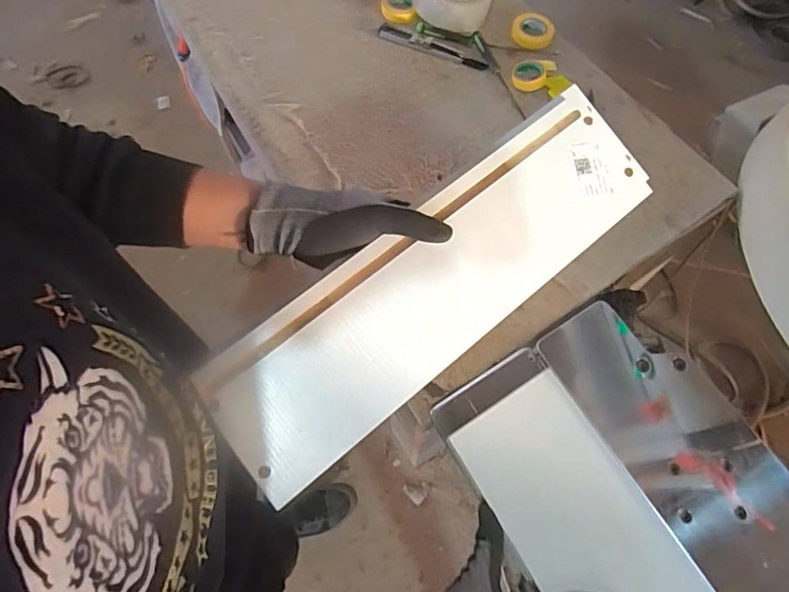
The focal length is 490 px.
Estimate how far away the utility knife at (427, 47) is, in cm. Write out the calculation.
Edges: (378, 28), (488, 65)
Real size across the view ~ 18.2 cm
Size in the image = sqrt((488 - 378)**2 + (65 - 28)**2) = 116 px
Depth = focal length * real size / size in the image = 490 * 18.2 / 116 = 76.9 cm
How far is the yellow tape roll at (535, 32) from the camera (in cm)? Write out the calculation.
Edges: (510, 32), (555, 32)
Real size across the view ~ 7.1 cm
Size in the image = 555 - 510 = 45 px
Depth = focal length * real size / size in the image = 490 * 7.1 / 45 = 77.3 cm
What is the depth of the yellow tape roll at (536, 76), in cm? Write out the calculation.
Edges: (511, 71), (556, 71)
Real size across the view ~ 6.7 cm
Size in the image = 556 - 511 = 45 px
Depth = focal length * real size / size in the image = 490 * 6.7 / 45 = 73.0 cm
